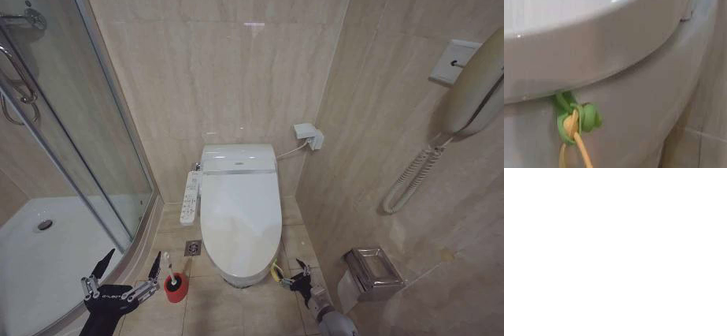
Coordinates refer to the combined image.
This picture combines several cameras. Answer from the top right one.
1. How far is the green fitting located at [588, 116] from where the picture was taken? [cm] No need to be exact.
~21 cm
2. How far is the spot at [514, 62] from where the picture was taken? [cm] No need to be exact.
~17 cm
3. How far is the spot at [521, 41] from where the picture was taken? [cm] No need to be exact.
~17 cm
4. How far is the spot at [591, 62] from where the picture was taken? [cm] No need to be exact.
~20 cm
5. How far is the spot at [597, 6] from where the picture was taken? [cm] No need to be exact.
~20 cm
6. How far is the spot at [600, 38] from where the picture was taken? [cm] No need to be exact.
~20 cm
